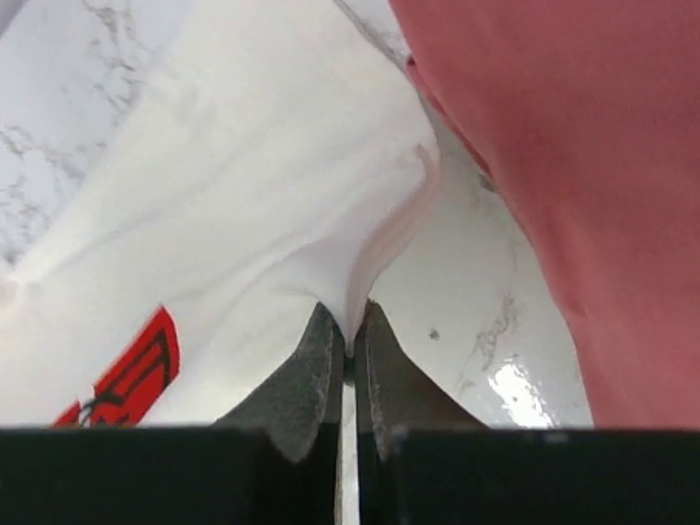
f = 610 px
1. I want to know how far the spot at pixel (x=386, y=85) is from the camera. Roughly is fine.
312 mm.
2. Give me the depth of the spot at pixel (x=431, y=62). Roughly is fine.
218 mm.
3. For the log: distance between the spot at pixel (x=338, y=99) and the spot at pixel (x=322, y=391)? Roughly is fine.
260 mm.
4. Looking at this photo, what's the depth of the spot at pixel (x=157, y=253)? Roughly is fine.
412 mm.
5. What depth does the camera see the spot at pixel (x=229, y=228) at? Roughly is fine.
376 mm.
6. I'd like the distance from the camera to the spot at pixel (x=322, y=391). Roughly is fine.
91 mm.
7. distance the spot at pixel (x=431, y=62) and the spot at pixel (x=229, y=228)
Roughly is fine.
196 mm.
8. Any idea how far the spot at pixel (x=157, y=253) is from the spot at pixel (x=271, y=217)? Roughly is fine.
102 mm.
